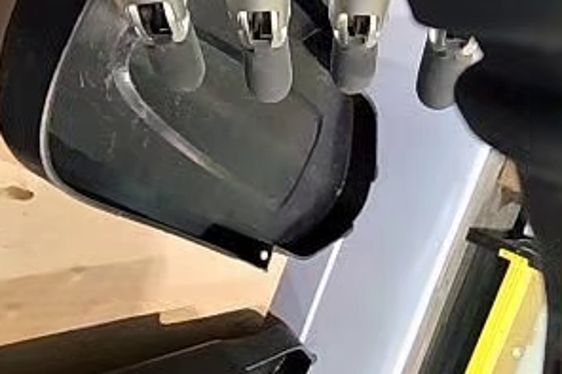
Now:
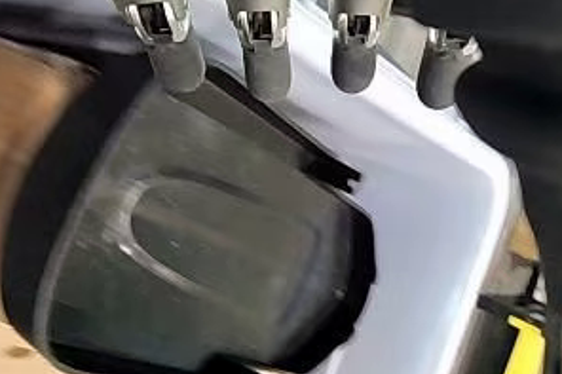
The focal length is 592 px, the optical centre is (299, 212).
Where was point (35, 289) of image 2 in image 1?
[35, 105]
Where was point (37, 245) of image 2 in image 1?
[36, 60]
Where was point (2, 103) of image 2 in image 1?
out of view
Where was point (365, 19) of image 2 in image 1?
on the gripper
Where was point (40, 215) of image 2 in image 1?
[39, 28]
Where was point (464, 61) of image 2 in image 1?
on the gripper
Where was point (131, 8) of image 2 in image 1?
on the gripper
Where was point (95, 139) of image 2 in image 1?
out of view
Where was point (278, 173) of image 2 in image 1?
hidden
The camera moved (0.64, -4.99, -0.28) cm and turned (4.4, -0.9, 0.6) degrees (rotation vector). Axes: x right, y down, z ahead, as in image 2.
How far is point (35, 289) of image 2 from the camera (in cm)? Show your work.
Match in image 1: (35, 105)
Lens distortion: small
Corrected for the turn = (35, 105) rotated by (-4.4, 0.9, -0.6) degrees = (48, 155)
Shift in y = 155 - 289 = -134 px
Pixels from centre = 155 - 212 = -57 px
Depth = (focal length · move down - pixels from centre · move ahead) / shift = (592 · (-4.99) - (-57) · (-0.28)) / (-134) = (-2954.08 - 15.96) / (-134) = -2970.04 / (-134) = 22.2 cm
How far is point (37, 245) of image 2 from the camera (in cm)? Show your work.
Match in image 1: (36, 60)
Lens distortion: small
Corrected for the turn = (36, 60) rotated by (-4.4, 0.9, -0.6) degrees = (50, 111)
Shift in y = 111 - 245 = -134 px
Pixels from centre = 111 - 212 = -101 px
Depth = (focal length · move down - pixels from centre · move ahead) / shift = (592 · (-4.99) - (-101) · (-0.28)) / (-134) = (-2954.08 - 28.28) / (-134) = -2982.36 / (-134) = 22.3 cm
